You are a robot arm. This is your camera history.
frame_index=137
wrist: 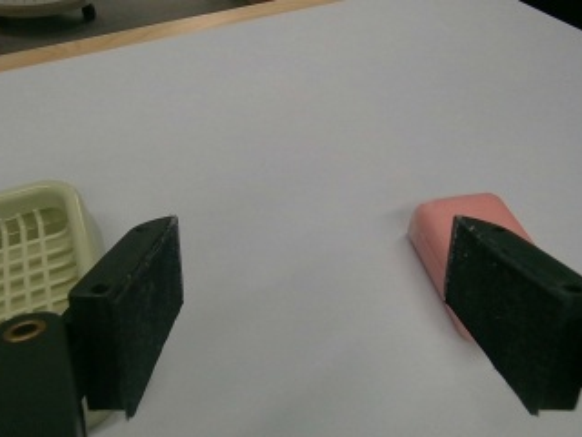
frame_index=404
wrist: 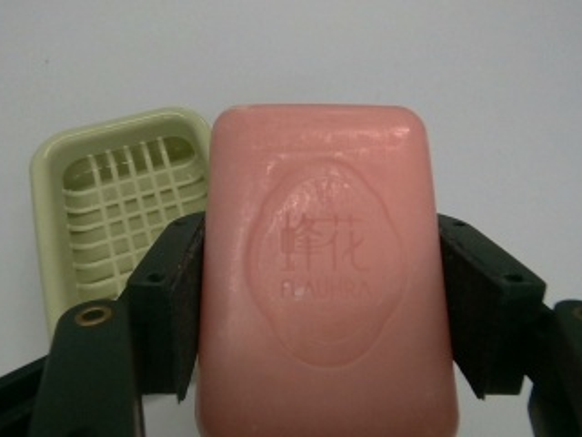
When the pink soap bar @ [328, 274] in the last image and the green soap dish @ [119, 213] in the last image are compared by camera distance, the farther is the green soap dish.
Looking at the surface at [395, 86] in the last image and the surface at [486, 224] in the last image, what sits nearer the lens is the surface at [486, 224] in the last image.
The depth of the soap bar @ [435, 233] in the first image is 213 mm.
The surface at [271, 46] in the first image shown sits 375 mm from the camera.
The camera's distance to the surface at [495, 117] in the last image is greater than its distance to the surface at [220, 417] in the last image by 185 mm.
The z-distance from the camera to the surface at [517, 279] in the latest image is 73 mm.
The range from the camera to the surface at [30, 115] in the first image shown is 286 mm.
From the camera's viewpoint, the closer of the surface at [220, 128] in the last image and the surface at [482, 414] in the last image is the surface at [220, 128] in the last image.
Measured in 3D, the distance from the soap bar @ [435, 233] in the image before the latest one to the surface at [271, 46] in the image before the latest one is 255 mm.
